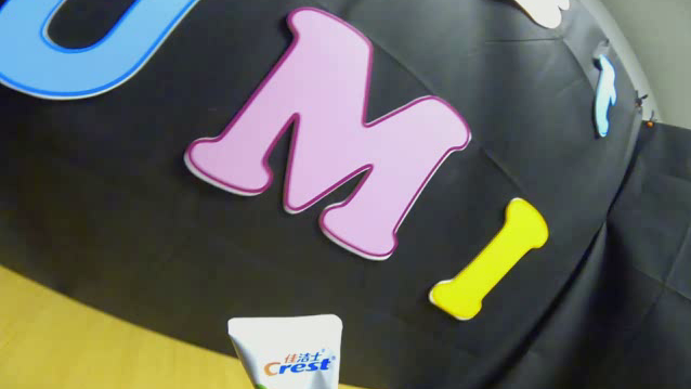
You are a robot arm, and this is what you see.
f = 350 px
**Question:** Check whether the distance from the camera to the spot at pixel 269,115 is below 60 cm. Return JSON.
**Answer:** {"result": true}

**Question:** The spot at pixel 111,322 vs the spot at pixel 125,107: how much deeper into the scene is the first? Use cm. Return JSON.
**Answer:** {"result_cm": 6}

**Question:** Estimate how far the spot at pixel 99,262 lies from the spot at pixel 125,107 in the physical scene. Use cm. Return JSON.
**Answer:** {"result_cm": 27}

**Question:** The spot at pixel 99,262 is how far from the camera? Use cm. Return JSON.
**Answer:** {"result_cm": 42}

**Question:** Measure the straight-line distance from the spot at pixel 232,117 to the spot at pixel 111,322. Use cm. Return JSON.
**Answer:** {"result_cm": 42}

